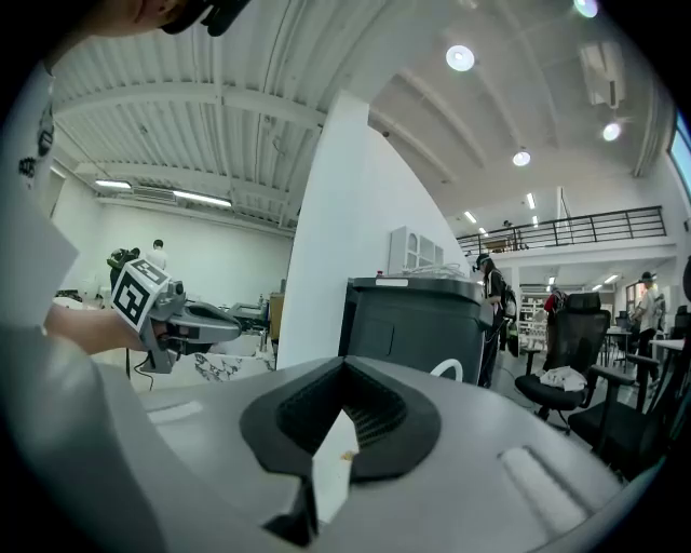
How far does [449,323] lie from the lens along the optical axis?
387 mm

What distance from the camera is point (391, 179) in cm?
184.8

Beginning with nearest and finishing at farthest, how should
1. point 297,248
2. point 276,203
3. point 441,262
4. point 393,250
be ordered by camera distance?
point 297,248
point 393,250
point 441,262
point 276,203

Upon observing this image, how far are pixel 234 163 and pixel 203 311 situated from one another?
2.34 m

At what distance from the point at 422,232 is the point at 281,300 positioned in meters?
1.98

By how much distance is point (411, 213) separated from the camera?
2.01 meters

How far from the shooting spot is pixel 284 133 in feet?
3.92

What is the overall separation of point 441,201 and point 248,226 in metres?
5.52

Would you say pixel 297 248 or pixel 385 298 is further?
pixel 297 248

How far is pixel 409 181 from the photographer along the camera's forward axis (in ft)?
6.76

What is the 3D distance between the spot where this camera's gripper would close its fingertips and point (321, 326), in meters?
0.55

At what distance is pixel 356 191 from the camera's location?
2.362 ft

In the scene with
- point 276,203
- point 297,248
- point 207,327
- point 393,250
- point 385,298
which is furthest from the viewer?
point 276,203

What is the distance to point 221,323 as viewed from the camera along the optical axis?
20.3 centimetres

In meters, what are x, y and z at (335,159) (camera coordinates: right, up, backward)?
(-0.052, 0.549, -0.659)

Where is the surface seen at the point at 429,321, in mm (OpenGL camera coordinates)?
(234, -127, -419)

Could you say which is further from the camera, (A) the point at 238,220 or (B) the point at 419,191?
(A) the point at 238,220

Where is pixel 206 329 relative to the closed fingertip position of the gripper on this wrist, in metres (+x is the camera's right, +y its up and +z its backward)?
(-0.187, -0.021, -0.071)

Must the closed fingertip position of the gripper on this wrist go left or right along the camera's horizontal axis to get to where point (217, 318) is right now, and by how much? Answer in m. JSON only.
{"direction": "left", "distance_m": 0.199}

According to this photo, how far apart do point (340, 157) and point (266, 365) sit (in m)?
1.09

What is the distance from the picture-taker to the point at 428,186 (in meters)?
4.21

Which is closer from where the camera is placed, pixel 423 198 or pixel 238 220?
pixel 423 198

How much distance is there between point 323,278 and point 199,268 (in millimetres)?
3506

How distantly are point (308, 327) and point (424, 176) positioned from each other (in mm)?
5235

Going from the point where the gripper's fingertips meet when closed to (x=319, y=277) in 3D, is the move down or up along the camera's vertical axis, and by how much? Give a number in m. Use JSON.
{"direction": "up", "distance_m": 0.051}

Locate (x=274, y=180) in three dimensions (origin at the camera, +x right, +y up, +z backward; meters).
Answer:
(-1.006, 1.347, -1.975)

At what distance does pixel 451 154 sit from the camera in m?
3.34
